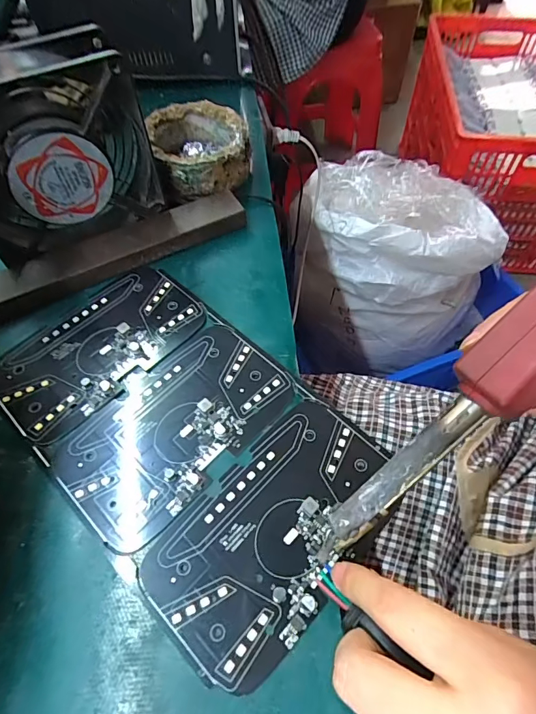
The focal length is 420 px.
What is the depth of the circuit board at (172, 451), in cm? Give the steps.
Edges: (82, 513), (261, 351)
True size ≈ 13.8 cm
Apparent size = √((261 - 82)² + (513 - 351)²) = 241 px
Distance from the camera = focal length × true size / apparent size = 420 × 13.8 / 241 = 24.0 cm
